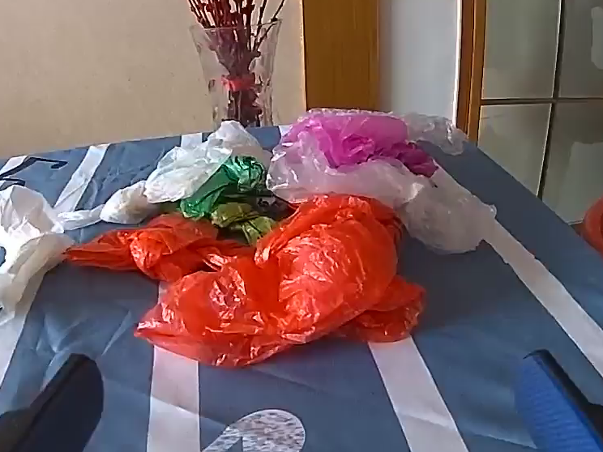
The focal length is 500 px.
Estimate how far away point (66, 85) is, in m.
0.947
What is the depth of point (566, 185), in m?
1.680
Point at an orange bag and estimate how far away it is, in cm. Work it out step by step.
Position in the image: (322, 271)
Edges: (159, 300), (396, 261)
Span in pixels = √((396 - 159)² + (300 - 261)²) = 240 px
True span ≈ 14.2 cm
Distance = focal length · true span / span in pixels = 500 · 14.2 / 240 = 29.6 cm
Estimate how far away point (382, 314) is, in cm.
29.4
